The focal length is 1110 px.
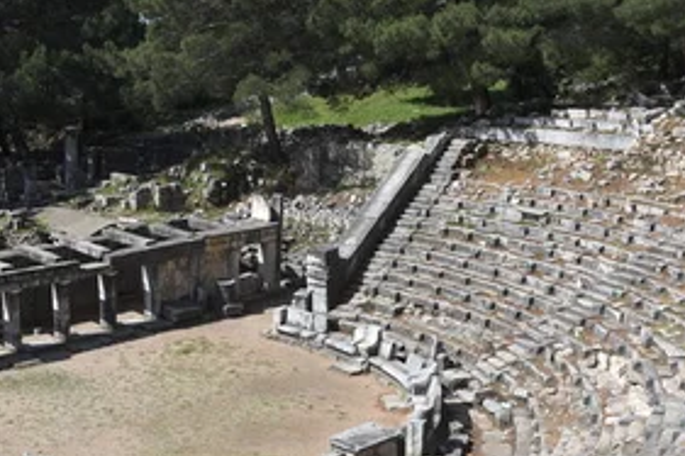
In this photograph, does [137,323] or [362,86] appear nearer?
[137,323]

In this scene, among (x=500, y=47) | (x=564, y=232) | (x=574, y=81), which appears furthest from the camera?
(x=574, y=81)

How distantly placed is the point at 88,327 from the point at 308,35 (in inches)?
517

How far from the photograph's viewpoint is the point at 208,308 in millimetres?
30018

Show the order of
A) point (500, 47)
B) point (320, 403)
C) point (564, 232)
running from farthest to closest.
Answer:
1. point (500, 47)
2. point (564, 232)
3. point (320, 403)

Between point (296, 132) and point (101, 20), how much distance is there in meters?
11.3

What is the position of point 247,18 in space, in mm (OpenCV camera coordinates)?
(-3134, -6790, 36647)

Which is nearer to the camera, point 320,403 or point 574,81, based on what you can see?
point 320,403

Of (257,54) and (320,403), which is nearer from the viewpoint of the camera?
(320,403)

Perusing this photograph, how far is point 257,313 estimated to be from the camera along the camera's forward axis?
3028 centimetres

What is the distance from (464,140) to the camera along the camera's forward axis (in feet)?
110

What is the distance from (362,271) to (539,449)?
10.8m

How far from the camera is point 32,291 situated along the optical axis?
29279 mm

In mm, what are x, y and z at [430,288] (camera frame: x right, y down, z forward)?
(2151, 1529, 27813)

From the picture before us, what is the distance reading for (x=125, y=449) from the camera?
20457 mm

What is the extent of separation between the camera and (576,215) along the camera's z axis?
91.6 feet

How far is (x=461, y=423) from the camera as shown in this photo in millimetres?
21294

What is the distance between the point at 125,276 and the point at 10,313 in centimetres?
478

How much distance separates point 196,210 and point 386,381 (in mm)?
14063

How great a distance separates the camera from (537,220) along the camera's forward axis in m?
28.5

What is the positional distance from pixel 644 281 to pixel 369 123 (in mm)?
18299

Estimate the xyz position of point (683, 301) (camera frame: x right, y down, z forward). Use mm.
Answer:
(6732, 1491, 22810)

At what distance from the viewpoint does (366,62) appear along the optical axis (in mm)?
36234
